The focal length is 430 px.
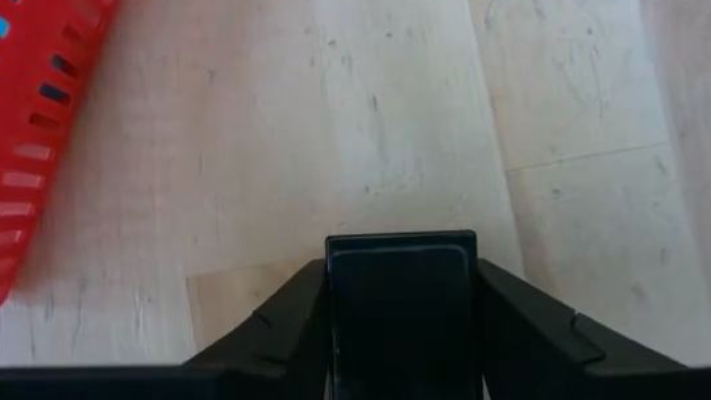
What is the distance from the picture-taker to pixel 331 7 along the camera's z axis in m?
0.109

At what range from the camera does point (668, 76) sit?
107mm

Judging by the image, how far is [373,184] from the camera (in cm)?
10.7

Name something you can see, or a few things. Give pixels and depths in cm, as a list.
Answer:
- black block (402, 316): 8.8 cm

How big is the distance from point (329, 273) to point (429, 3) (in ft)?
0.241

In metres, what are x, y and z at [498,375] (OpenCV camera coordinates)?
(0.028, 0.034, 0.082)

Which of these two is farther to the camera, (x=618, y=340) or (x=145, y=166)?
(x=145, y=166)

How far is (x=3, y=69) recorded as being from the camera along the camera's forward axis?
0.090 metres

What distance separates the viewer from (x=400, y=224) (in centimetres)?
10.7

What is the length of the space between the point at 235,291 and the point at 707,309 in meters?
0.120

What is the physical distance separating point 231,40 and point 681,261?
127 mm

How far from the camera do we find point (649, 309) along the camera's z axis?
0.105 metres

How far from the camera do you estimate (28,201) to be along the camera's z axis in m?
0.105

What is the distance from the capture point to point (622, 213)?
106 mm

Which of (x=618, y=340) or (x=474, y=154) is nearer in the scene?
(x=618, y=340)

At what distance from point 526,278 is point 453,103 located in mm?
48

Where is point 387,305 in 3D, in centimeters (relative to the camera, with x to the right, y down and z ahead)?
(0.7, 2.2, 8.8)
